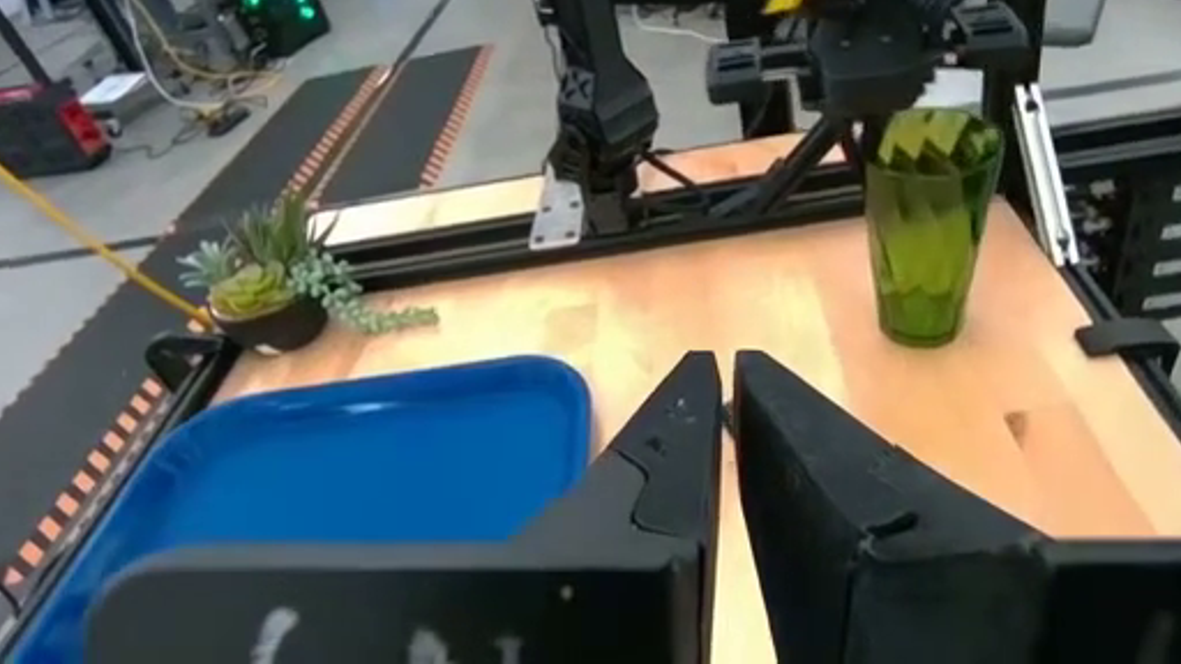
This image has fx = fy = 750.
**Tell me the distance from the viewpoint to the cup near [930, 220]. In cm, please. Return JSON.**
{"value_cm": 48.2}

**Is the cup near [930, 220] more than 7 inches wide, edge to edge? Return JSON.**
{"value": false}

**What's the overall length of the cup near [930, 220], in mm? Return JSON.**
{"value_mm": 167}

